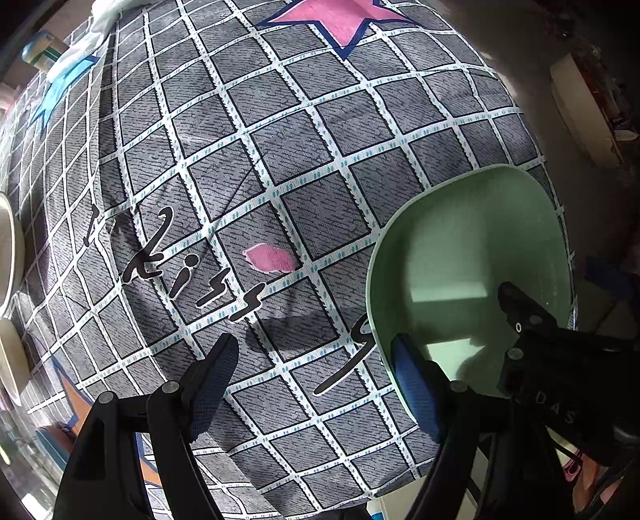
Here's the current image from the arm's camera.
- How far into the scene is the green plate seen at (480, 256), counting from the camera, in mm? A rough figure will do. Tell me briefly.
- The green plate seen at (480, 256) lies at roughly 121 mm from the camera.
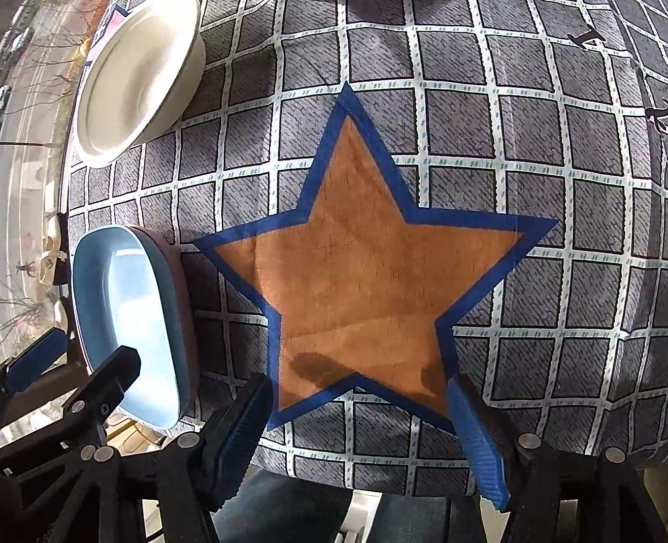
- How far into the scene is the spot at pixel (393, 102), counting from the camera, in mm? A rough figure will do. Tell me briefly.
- The spot at pixel (393, 102) lies at roughly 124 mm from the camera.
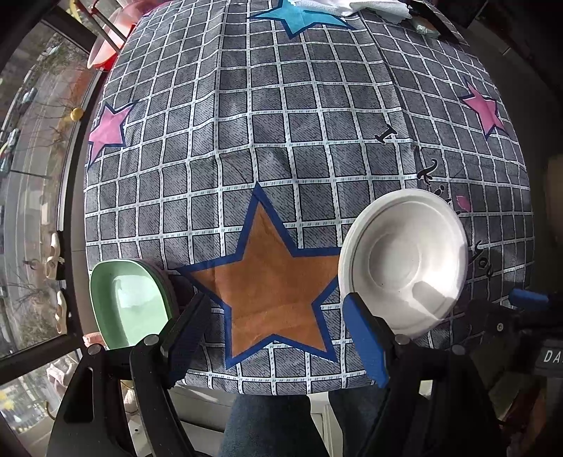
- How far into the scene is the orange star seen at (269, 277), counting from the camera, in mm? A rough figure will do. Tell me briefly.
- The orange star seen at (269, 277) lies at roughly 233 mm from the camera.
